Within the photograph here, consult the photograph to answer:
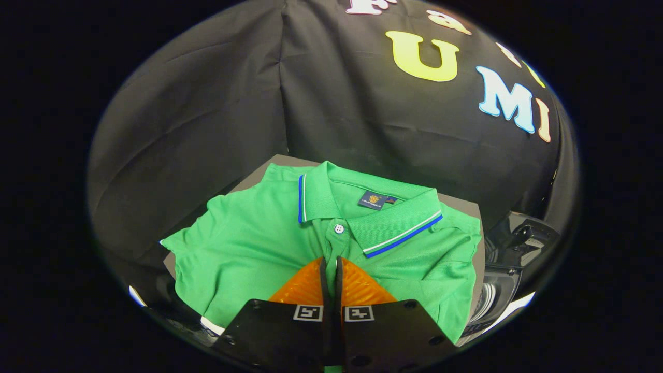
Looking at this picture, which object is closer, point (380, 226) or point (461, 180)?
point (380, 226)

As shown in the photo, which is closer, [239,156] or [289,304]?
[289,304]

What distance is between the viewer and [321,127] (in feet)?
2.33

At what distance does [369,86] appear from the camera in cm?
54.6

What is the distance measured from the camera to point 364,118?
0.65 m

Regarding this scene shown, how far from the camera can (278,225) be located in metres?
0.20

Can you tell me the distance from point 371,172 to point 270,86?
66.4cm

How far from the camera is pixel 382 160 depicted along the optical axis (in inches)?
29.72

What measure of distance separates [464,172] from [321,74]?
2.632ft

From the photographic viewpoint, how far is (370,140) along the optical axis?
0.71 metres

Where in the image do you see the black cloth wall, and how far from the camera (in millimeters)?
(207, 114), 406 millimeters

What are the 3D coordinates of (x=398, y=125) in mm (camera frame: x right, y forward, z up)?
(261, 625, 327)

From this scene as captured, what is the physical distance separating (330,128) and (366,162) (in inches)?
9.88

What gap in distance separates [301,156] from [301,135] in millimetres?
128

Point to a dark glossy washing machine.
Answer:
(523, 238)

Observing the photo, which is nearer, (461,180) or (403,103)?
(403,103)

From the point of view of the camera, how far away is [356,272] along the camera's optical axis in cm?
11.1

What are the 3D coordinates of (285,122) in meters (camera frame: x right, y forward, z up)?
(-0.231, 0.688, 0.372)

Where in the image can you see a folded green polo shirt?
(259, 248)

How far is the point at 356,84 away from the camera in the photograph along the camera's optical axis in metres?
0.55
